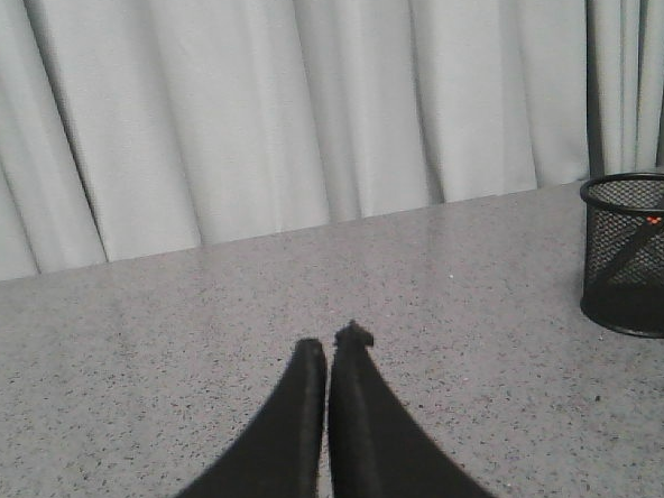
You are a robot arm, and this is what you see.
The depth of the surface at x=534, y=339 is 413mm.
The range from the camera to the surface at x=68, y=385 is 416mm.
Seen from the camera, the surface at x=498, y=150 lies at a depth of 689mm.
The surface at x=233, y=320 has a depth from the camera of 482mm.
Along the camera's viewing axis, the surface at x=101, y=75 is 552mm out.
The z-distance from the camera to the surface at x=400, y=111 is 652mm.
